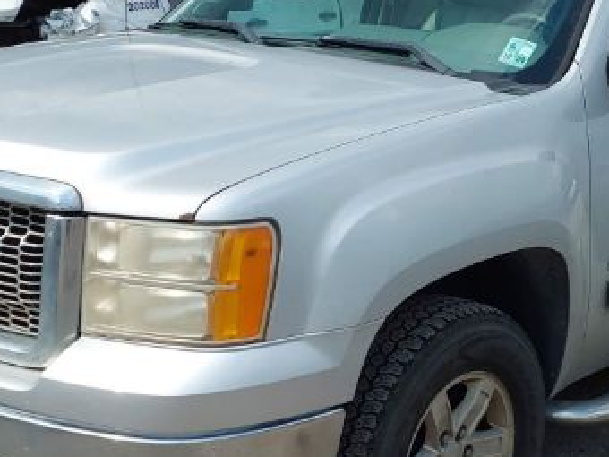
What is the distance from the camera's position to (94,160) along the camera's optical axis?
2904 mm

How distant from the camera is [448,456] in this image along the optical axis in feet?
11.0

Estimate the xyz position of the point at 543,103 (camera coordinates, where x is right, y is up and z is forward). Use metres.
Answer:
(0.64, 0.33, 3.54)

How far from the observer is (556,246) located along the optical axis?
351 centimetres

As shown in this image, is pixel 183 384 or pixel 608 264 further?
pixel 608 264

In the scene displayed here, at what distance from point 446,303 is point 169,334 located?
0.78m

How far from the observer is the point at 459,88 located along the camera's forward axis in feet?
11.7

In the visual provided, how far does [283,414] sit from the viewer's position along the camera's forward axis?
2851 millimetres

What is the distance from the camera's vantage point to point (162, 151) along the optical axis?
9.71 ft

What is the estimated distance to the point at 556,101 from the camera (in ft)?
11.7

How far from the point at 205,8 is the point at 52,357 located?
6.64ft

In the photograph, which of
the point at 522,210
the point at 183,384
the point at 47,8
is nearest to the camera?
the point at 183,384

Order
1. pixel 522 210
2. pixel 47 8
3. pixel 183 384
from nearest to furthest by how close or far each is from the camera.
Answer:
1. pixel 183 384
2. pixel 522 210
3. pixel 47 8

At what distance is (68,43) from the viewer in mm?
4321

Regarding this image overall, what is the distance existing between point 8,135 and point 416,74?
3.91ft

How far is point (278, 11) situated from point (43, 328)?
184cm

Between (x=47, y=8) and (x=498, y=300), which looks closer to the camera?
(x=498, y=300)

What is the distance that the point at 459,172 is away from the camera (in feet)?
10.6

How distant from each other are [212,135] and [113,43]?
1288 millimetres

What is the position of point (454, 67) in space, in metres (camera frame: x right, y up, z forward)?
(0.43, 0.46, 3.79)

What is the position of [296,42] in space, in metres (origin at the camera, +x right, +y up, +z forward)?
(-0.02, 0.58, 4.19)

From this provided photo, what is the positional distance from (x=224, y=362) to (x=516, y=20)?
1602 millimetres

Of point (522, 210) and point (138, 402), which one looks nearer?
point (138, 402)
